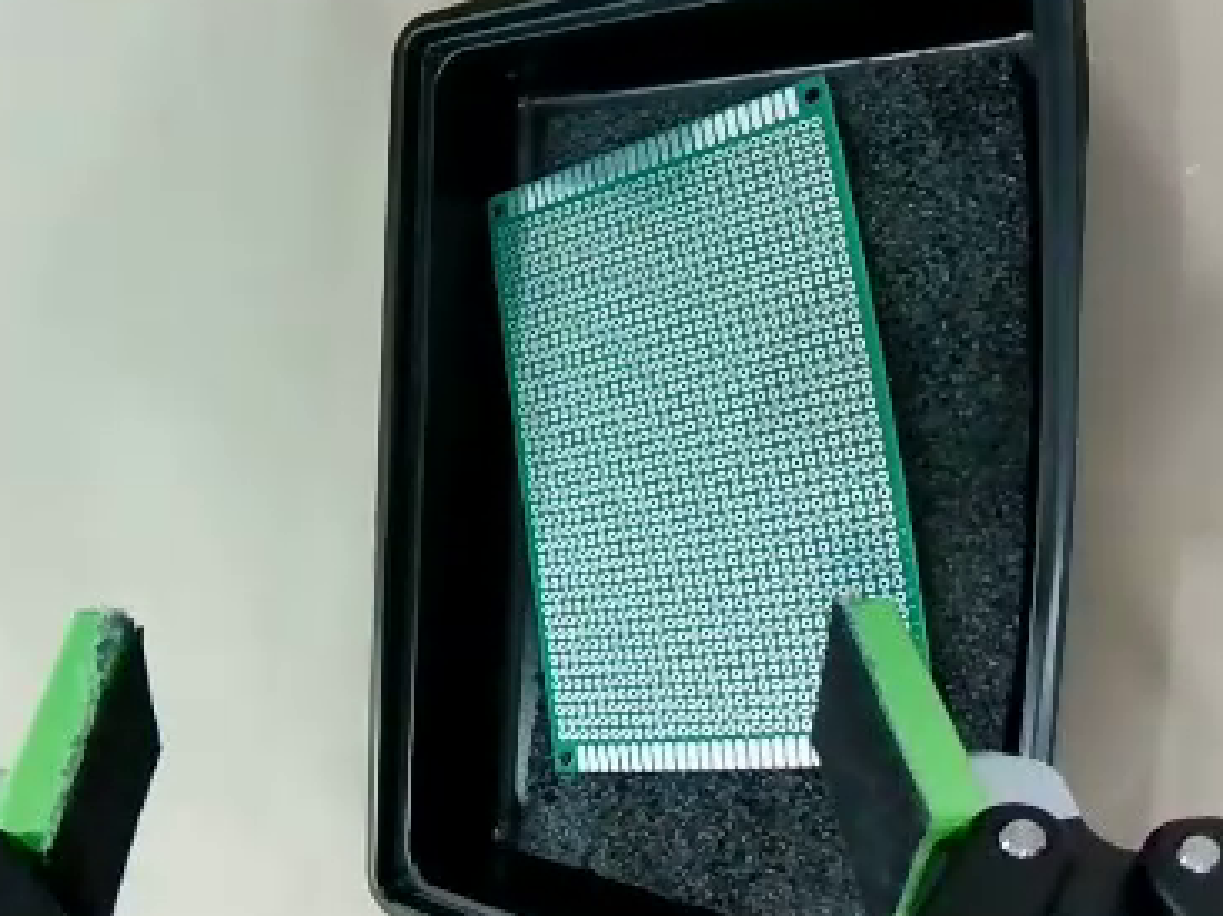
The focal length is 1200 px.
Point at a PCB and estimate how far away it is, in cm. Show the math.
Position in the image: (706, 419)
Edges: (665, 131), (750, 771)
Size in the image = sqrt((750 - 665)^2 + (771 - 131)^2) = 646 px
Actual size ≈ 11.9 cm
Depth = focal length * actual size / size in the image = 1200 * 11.9 / 646 = 22.1 cm
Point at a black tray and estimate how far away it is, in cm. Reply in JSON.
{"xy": [442, 473], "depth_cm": 23.7}
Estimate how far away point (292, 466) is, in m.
0.300
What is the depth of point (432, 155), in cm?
24.1
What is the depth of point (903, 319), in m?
0.192
